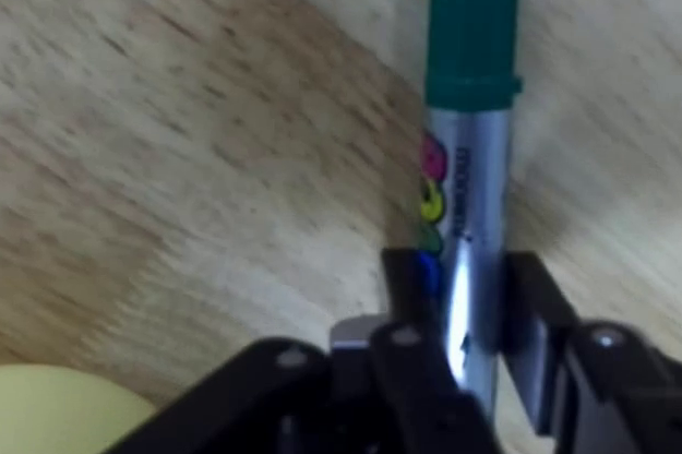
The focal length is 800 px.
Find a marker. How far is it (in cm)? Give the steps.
Position in the image: (474, 84)
Edges: (422, 162), (507, 166)
Span in the image = sqrt((507 - 422)^2 + (166 - 162)^2) = 85 px
Physical span ≈ 1.6 cm
Depth = focal length * physical span / span in the image = 800 * 1.6 / 85 = 15.1 cm
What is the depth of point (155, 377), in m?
0.19
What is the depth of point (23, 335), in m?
0.18
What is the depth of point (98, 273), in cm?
17.8
